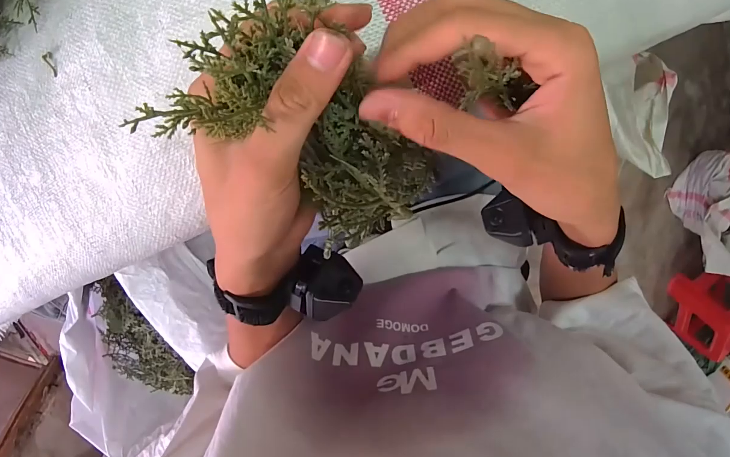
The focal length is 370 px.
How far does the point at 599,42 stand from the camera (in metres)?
0.209

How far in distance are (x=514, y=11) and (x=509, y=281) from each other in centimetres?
30.4

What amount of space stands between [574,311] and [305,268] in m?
0.235

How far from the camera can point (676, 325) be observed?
1431mm

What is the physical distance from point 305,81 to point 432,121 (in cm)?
5.1

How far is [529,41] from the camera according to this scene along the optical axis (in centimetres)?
12.0

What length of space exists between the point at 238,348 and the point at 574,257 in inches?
10.31

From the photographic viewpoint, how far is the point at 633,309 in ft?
0.784

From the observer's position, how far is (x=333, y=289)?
215mm

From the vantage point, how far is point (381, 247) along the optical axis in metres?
0.350

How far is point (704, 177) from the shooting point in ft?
3.384

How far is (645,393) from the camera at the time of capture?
0.172m

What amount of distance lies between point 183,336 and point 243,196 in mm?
324

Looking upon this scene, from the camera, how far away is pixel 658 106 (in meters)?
0.488

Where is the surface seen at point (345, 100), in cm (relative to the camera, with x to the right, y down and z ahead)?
(-0.8, -5.3, 14.8)

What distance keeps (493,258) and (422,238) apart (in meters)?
0.088

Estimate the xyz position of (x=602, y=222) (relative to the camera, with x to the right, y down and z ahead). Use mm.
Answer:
(122, 1, 164)

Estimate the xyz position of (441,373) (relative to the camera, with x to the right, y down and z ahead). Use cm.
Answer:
(5.7, 10.9, 26.0)
